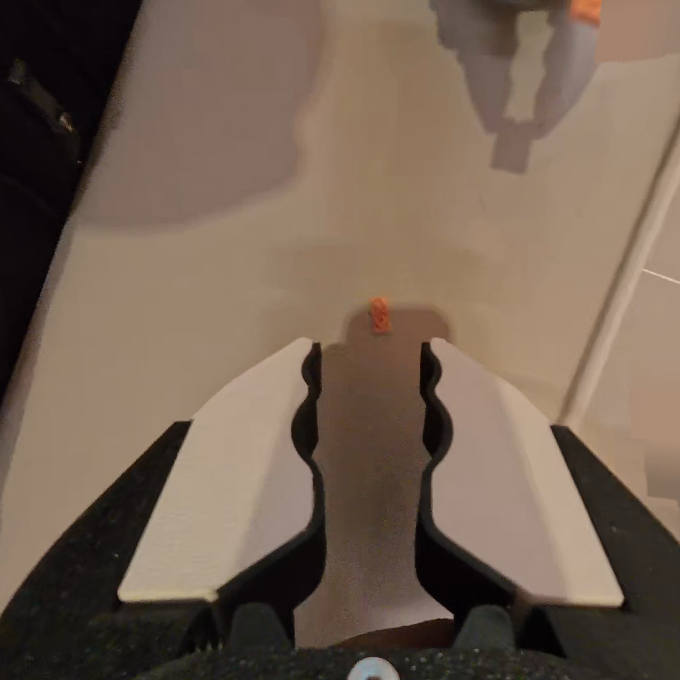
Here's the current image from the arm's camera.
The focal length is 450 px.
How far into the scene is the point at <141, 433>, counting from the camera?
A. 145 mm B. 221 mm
B. 221 mm
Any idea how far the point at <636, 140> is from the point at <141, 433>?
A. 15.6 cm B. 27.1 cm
B. 27.1 cm
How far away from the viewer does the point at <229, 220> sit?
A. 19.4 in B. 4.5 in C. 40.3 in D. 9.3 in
D. 9.3 in
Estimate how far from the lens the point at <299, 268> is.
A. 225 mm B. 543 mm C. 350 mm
A. 225 mm
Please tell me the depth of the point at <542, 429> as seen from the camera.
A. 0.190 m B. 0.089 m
B. 0.089 m
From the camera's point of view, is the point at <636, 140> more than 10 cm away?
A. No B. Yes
B. Yes
